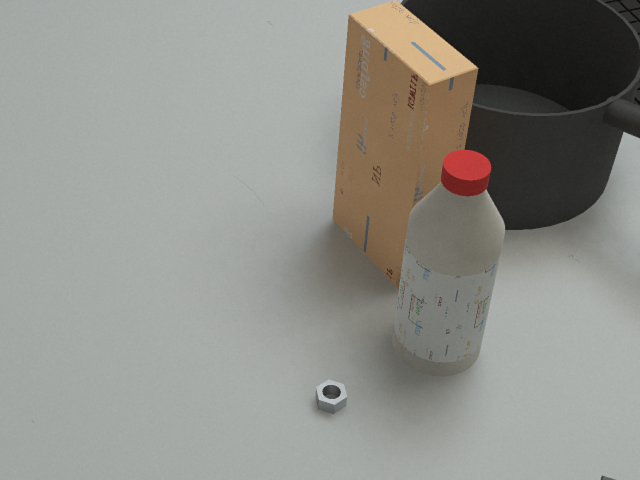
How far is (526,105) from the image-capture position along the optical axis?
107.7cm

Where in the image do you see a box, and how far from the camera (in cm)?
(395, 126), 82.8 cm

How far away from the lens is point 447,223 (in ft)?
2.506

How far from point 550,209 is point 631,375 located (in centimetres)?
15.9

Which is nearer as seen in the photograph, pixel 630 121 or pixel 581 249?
pixel 630 121

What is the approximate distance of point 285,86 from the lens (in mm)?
1086

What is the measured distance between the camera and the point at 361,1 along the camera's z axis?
1197 mm

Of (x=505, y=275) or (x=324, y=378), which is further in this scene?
(x=505, y=275)

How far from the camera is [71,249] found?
919mm

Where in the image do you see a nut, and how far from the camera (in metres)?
[332,390], 0.825 metres

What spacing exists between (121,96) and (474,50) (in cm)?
31.3

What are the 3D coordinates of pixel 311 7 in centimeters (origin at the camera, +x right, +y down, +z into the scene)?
(-0.8, -22.7, 118.4)

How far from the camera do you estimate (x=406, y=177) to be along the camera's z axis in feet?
2.752

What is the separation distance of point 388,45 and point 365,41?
0.081 ft

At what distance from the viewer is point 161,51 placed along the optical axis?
1116mm

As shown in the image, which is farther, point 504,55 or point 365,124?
point 504,55

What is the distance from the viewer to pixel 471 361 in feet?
2.784

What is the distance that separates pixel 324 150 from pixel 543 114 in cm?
21.2

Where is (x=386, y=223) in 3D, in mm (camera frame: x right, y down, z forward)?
(49, -12, 886)
